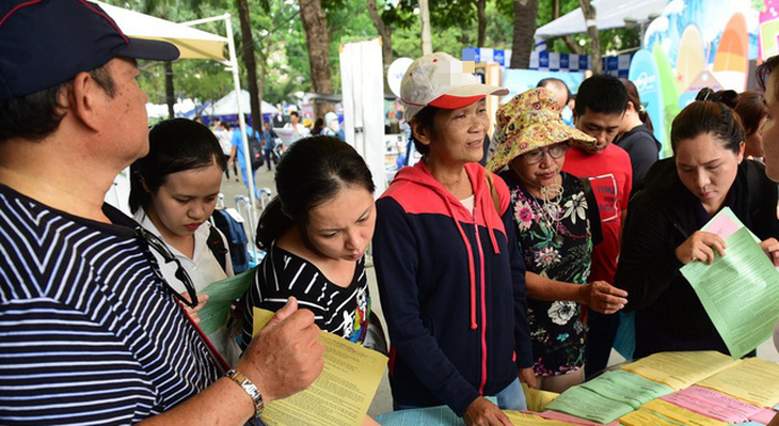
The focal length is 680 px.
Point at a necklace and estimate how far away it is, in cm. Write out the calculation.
Pixel: (552, 209)
Edge pixels: (550, 185), (555, 245)
Size in the image = sqrt((555 - 550)^2 + (245 - 185)^2) = 60 px
Physical size ≈ 16.8 cm
Depth = focal length * physical size / size in the image = 680 * 16.8 / 60 = 190.4 cm
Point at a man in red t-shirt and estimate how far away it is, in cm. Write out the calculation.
Pixel: (607, 194)
Edge pixels: (601, 369), (603, 75)
Size in the image = sqrt((603 - 601)^2 + (369 - 75)^2) = 294 px
Physical size ≈ 103.8 cm
Depth = focal length * physical size / size in the image = 680 * 103.8 / 294 = 240.1 cm
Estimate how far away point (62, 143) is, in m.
0.979
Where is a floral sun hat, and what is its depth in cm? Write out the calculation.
Pixel: (531, 127)
Edge pixels: (497, 138), (560, 117)
Size in the image = sqrt((560 - 497)^2 + (138 - 117)^2) = 66 px
Physical size ≈ 18.4 cm
Depth = focal length * physical size / size in the image = 680 * 18.4 / 66 = 189.6 cm
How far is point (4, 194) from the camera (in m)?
0.934
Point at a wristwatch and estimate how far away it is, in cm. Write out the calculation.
Pixel: (248, 390)
Edge pixels: (233, 368), (261, 412)
Size in the image = sqrt((261 - 233)^2 + (412 - 368)^2) = 52 px
Physical size ≈ 8.2 cm
Depth = focal length * physical size / size in the image = 680 * 8.2 / 52 = 107.2 cm
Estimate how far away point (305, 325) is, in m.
1.114
